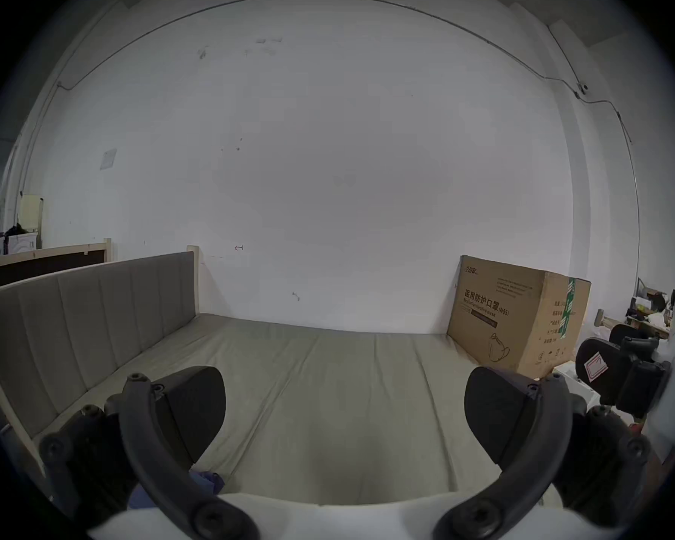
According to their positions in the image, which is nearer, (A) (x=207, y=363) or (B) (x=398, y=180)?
(A) (x=207, y=363)

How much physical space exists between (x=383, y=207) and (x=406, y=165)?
0.914 feet

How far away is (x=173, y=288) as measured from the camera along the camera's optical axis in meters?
0.817

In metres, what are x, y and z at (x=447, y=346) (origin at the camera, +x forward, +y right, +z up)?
(1.008, 0.589, -0.413)

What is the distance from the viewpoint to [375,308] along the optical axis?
115.1 centimetres

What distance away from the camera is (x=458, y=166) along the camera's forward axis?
3.435ft

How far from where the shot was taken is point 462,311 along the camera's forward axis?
42.32 inches

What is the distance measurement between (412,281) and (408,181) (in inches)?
21.74

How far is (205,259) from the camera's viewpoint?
3.488 feet

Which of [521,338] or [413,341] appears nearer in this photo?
[521,338]

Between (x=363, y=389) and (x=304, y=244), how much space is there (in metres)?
0.735

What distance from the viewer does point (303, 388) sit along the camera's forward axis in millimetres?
620

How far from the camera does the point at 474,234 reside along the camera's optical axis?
1.115 metres

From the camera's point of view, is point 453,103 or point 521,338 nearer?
point 521,338

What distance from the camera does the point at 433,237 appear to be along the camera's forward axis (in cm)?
111.1

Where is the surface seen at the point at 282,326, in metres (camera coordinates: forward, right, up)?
(1.098, -0.292, -0.300)

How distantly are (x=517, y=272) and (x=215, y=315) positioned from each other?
4.996 feet

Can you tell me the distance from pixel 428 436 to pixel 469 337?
714 mm

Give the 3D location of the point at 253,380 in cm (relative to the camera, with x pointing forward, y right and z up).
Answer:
(61.6, -27.7, -36.3)

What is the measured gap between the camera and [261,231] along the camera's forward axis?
3.483ft

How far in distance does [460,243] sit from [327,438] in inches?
46.05
